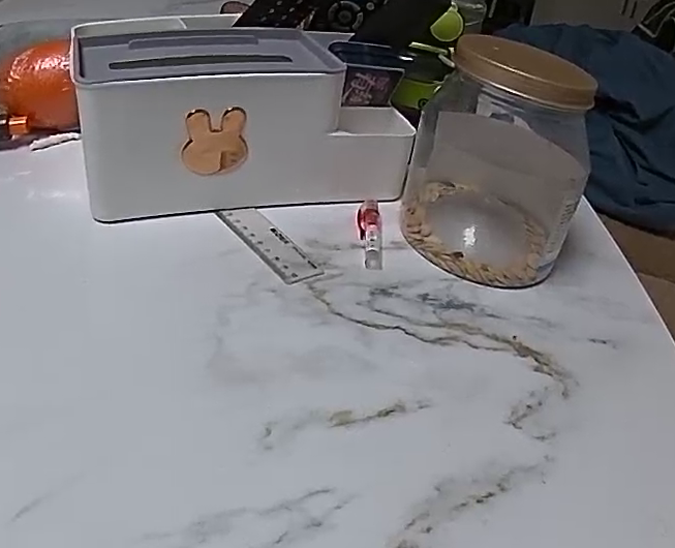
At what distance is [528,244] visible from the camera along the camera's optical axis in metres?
0.400

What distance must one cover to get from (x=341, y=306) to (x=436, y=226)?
93 mm

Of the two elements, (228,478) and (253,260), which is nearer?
(228,478)

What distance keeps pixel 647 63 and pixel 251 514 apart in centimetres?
166.7

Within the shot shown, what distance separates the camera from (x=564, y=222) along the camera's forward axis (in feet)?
1.317

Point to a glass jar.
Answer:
(493, 169)

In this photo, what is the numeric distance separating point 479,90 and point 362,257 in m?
0.132

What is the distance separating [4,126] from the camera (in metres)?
0.475

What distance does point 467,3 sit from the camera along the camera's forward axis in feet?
2.524

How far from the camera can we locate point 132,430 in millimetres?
276

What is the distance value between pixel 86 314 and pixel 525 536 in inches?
10.11

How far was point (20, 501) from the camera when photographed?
0.234 meters

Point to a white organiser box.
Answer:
[209, 140]

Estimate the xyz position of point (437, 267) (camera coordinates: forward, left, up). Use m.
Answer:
(0.422, -0.067, 0.006)

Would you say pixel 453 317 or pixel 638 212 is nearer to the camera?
pixel 453 317

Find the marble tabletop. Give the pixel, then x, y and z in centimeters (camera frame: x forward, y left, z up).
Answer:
(139, 418), at (28.2, 9.3, -6.6)

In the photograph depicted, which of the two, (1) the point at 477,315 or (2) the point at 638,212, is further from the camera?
(2) the point at 638,212

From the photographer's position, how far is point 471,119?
37.3 cm

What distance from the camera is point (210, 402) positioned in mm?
296

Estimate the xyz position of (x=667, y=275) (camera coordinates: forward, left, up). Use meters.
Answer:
(1.241, -0.707, 0.035)
